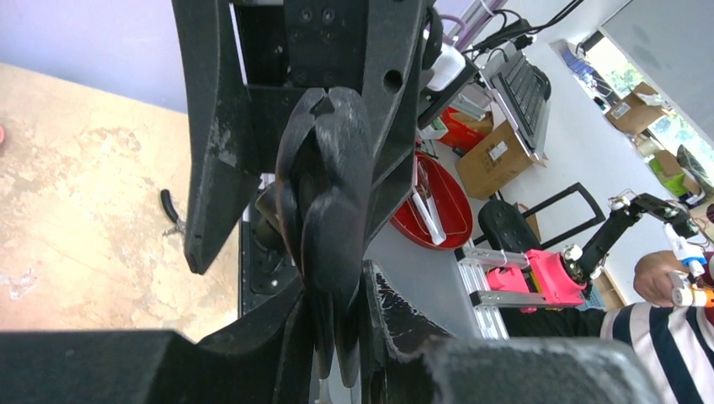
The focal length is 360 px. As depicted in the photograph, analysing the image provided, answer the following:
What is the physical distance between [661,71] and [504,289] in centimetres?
230.8

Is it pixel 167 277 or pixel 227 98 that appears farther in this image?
pixel 167 277

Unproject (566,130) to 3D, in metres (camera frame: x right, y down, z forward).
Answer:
(1.423, -0.527, 2.508)

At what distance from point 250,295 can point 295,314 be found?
49.3 centimetres

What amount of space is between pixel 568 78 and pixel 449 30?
2.441m

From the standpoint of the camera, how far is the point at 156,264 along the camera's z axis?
502mm

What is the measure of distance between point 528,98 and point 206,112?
689 mm

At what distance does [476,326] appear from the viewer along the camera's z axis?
2.551 ft

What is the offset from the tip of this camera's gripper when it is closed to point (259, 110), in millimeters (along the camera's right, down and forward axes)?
(-42, -71, 28)

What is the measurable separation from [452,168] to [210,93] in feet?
9.228

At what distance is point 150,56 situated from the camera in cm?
61.5

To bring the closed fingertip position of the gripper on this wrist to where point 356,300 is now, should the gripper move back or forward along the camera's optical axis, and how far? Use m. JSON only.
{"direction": "back", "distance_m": 0.041}

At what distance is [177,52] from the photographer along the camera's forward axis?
2.029 ft

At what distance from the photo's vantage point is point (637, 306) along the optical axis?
2.859 feet

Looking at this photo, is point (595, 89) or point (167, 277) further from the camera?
point (595, 89)

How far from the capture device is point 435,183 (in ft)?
3.176

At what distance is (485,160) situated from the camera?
104.95 inches

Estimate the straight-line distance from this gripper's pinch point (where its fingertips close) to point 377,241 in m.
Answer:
0.613

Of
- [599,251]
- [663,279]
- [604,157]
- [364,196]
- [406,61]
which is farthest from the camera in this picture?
[604,157]

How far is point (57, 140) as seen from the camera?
0.523 metres

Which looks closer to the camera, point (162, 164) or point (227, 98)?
point (227, 98)

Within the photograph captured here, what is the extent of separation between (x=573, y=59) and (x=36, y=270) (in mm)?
3206

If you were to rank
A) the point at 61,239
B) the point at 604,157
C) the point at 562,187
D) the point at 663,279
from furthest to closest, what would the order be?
the point at 562,187, the point at 604,157, the point at 663,279, the point at 61,239

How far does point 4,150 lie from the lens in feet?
1.574

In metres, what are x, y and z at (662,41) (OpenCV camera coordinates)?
(1.915, -1.047, 2.288)

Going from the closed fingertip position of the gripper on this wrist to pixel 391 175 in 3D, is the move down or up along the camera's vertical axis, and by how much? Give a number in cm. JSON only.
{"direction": "up", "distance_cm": 4.0}

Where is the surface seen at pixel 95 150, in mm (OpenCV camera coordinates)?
(-407, -84, 546)
